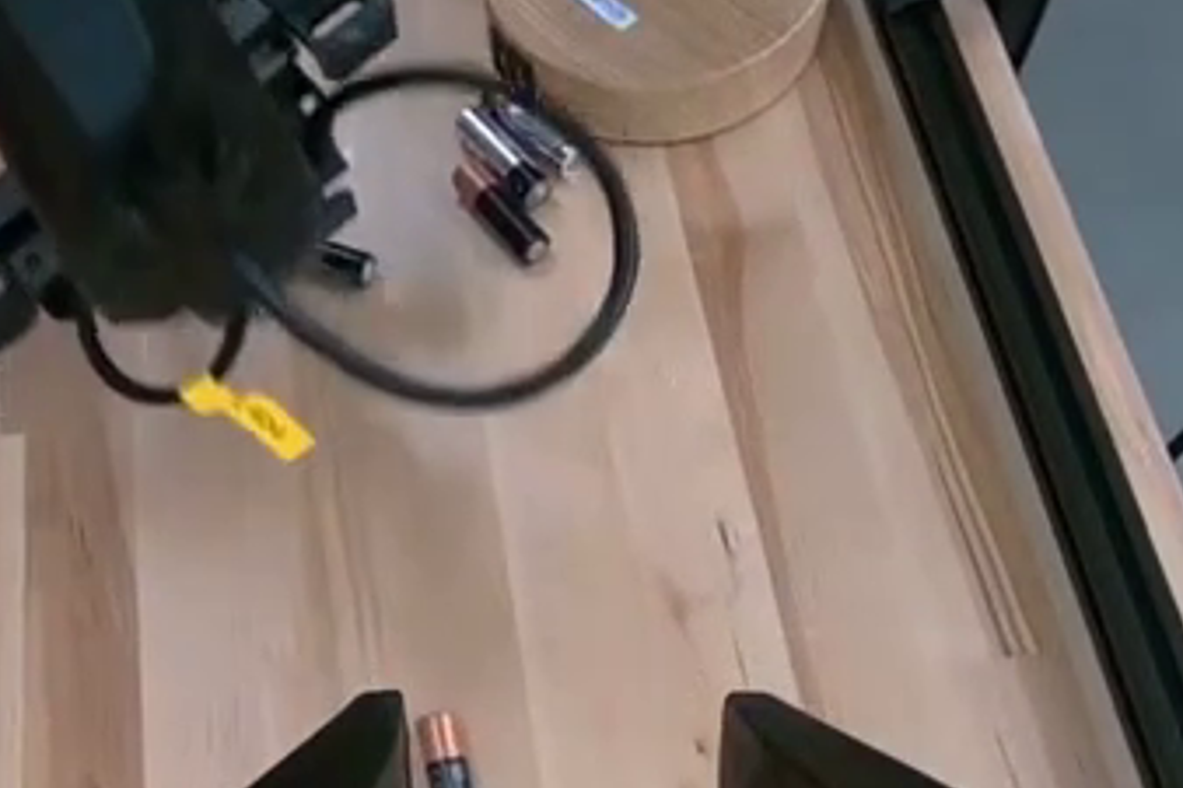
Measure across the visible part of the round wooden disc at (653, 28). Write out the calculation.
Real size ≈ 12.3 cm
Endpoints: (495, 28), (817, 28)
Size in the image = 817 − 495 = 322 px
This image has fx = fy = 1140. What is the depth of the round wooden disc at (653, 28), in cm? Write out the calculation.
Distance = focal length × real size / size in the image = 1140 × 12.3 / 322 = 43.5 cm
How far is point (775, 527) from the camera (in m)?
0.39
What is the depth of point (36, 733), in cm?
40.1
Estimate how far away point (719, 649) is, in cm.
38.1
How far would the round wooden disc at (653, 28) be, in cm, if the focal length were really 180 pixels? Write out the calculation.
Distance = focal length × real size / size in the image = 180 × 12.3 / 322 = 6.9 cm
